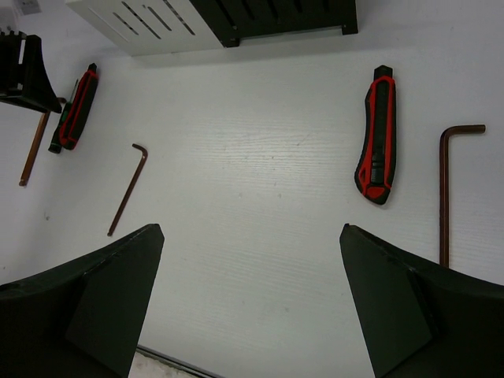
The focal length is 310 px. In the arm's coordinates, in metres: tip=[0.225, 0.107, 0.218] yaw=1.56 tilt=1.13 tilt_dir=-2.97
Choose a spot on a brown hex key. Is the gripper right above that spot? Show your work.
Brown hex key: pixel (475, 129)
Where the gripper would land: (324, 249)
Gap right in the image ~ 0.159 m
Gap up in the image ~ 0.115 m
Image right, in the arm's axes = (cos(yaw), sin(yaw)) = (cos(1.56), sin(1.56)) = (0.011, 1.000)
Image up, in the arm's axes = (-sin(yaw), cos(yaw)) = (-1.000, 0.011)
Move = gap right * image right + gap up * image up = 0.159 * (0.011, 1.000) + 0.115 * (-1.000, 0.011) = (-0.113, 0.160) m
Target = tip + move = (0.225, 0.107) + (-0.113, 0.160) = (0.112, 0.267) m
Distance to move = sqrt((-0.113)**2 + 0.160**2) = 0.196 m
Lined up (within 0.02 m)? 0.196 >= 0.02, so no
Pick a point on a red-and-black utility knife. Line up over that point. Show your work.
Red-and-black utility knife: pixel (375, 171)
Where the gripper would land: (324, 249)
Gap right in the image ~ 0.060 m
Gap up in the image ~ 0.079 m
Image right, in the arm's axes = (cos(yaw), sin(yaw)) = (cos(1.56), sin(1.56)) = (0.011, 1.000)
Image up, in the arm's axes = (-sin(yaw), cos(yaw)) = (-1.000, 0.011)
Move = gap right * image right + gap up * image up = 0.060 * (0.011, 1.000) + 0.079 * (-1.000, 0.011) = (-0.078, 0.061) m
Target = tip + move = (0.225, 0.107) + (-0.078, 0.061) = (0.147, 0.168) m
Distance to move = sqrt((-0.078)**2 + 0.061**2) = 0.099 m
Already lined up (within 0.02 m)? 0.099 >= 0.02, so no
